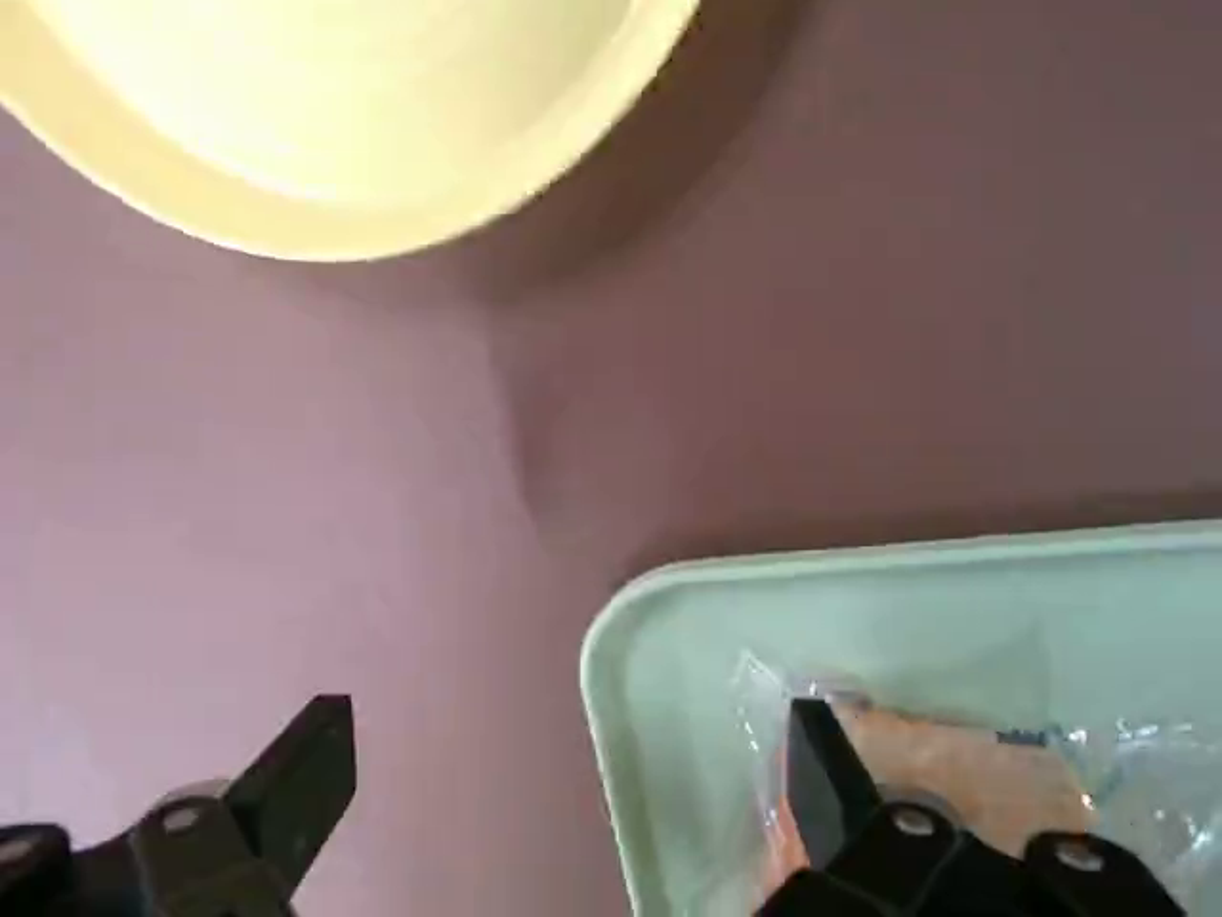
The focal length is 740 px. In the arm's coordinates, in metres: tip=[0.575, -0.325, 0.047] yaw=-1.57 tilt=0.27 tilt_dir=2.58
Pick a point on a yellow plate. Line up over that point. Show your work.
Yellow plate: at (281, 128)
Spot straight below the gripper: (609, 605)
Error right in the image: about -0.076 m
Error up in the image: about 0.117 m
Image right, in the arm's axes = (cos(yaw), sin(yaw)) = (cos(-1.57), sin(-1.57)) = (0.001, -1.000)
Image up, in the arm's axes = (-sin(yaw), cos(yaw)) = (1.000, 0.001)
Move = error right * image right + error up * image up = -0.076 * (0.001, -1.000) + 0.117 * (1.000, 0.001) = (0.117, 0.076) m
Goal = tip + move = (0.575, -0.325) + (0.117, 0.076) = (0.692, -0.249) m
Distance to move = sqrt(0.117^2 + 0.076^2) = 0.140 m
Lined up to begin with (within 0.02 m)? 0.140 >= 0.02, so no
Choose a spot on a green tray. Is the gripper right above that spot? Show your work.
Green tray: at (1075, 629)
Spot straight below the gripper: (609, 605)
Error right in the image: about 0.117 m
Error up in the image: about 0.000 m
Image right, in the arm's axes = (cos(yaw), sin(yaw)) = (cos(-1.57), sin(-1.57)) = (0.001, -1.000)
Image up, in the arm's axes = (-sin(yaw), cos(yaw)) = (1.000, 0.001)
Move = error right * image right + error up * image up = 0.117 * (0.001, -1.000) + 0.000 * (1.000, 0.001) = (0.000, -0.117) m
Goal = tip + move = (0.575, -0.325) + (0.000, -0.117) = (0.575, -0.442) m
Distance to move = sqrt(0.000^2 + (-0.117)^2) = 0.117 m
Lined up (within 0.02 m)? 0.117 >= 0.02, so no
